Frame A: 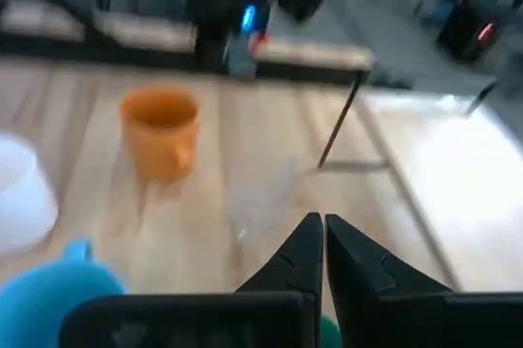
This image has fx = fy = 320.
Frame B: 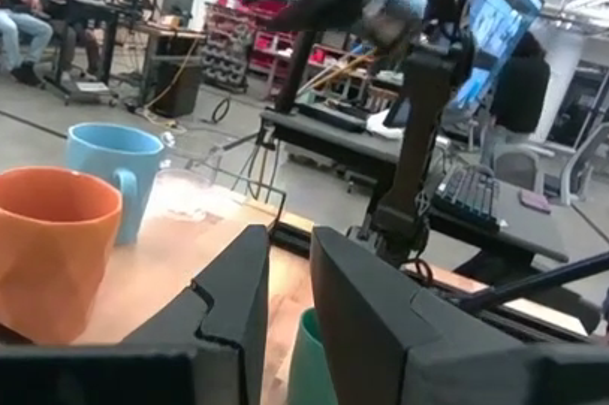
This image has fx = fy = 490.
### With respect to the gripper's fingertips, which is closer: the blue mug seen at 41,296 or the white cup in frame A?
the blue mug

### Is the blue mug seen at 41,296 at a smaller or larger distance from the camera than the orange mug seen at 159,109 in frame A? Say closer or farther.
closer

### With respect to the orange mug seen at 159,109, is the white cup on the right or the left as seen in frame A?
left

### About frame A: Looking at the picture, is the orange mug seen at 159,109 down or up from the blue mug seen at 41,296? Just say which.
up

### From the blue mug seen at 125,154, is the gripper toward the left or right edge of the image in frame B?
right

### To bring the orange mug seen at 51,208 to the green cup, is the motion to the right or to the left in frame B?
right

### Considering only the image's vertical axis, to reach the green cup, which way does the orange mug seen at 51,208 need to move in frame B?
down

